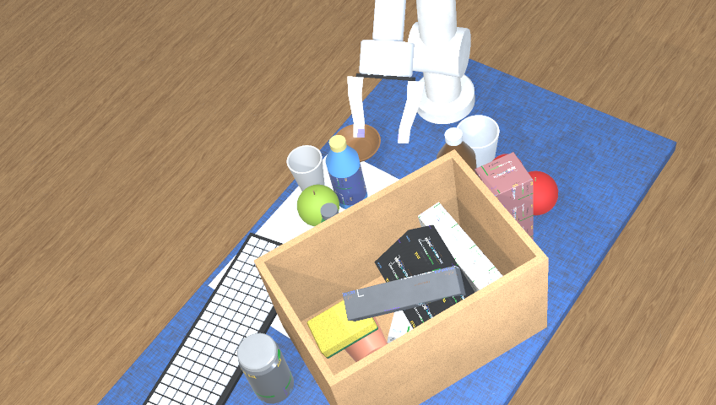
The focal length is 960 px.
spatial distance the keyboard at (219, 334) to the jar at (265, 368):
0.20 meters
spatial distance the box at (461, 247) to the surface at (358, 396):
0.29 meters
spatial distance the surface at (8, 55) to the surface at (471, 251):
2.46 meters
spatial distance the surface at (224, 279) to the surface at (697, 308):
1.33 meters
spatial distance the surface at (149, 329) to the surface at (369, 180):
1.09 meters
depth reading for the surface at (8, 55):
3.44 meters
